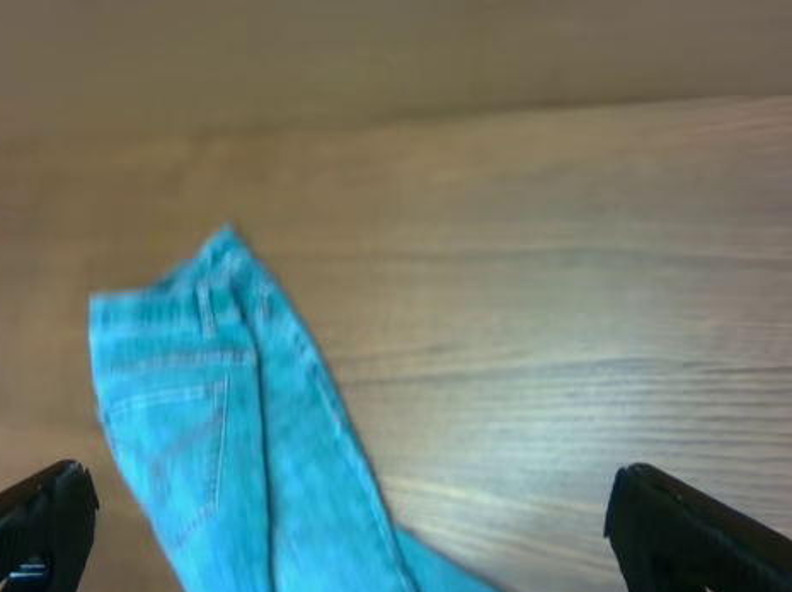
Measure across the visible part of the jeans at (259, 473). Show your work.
Actual size ≈ 19.5 cm
Edge pixels: (162, 543), (345, 412)
Size in the image = √((345 − 162)² + (543 − 412)²) = 225 px
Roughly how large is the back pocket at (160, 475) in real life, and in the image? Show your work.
Actual size ≈ 13.2 cm
Edge pixels: (157, 533), (165, 384)
Size in the image = √((165 − 157)² + (533 − 384)²) = 149 px
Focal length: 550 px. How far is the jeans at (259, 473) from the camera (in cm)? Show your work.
Depth = focal length × actual size / size in the image = 550 × 19.5 / 225 = 47.7 cm
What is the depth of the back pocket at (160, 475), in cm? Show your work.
Depth = focal length × actual size / size in the image = 550 × 13.2 / 149 = 48.7 cm
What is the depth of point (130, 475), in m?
0.508
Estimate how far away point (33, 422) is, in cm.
61.2
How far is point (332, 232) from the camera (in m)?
0.582
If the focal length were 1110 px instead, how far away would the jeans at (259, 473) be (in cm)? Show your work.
Depth = focal length × actual size / size in the image = 1110 × 19.5 / 225 = 96.2 cm
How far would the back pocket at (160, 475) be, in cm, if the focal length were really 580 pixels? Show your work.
Depth = focal length × actual size / size in the image = 580 × 13.2 / 149 = 51.4 cm
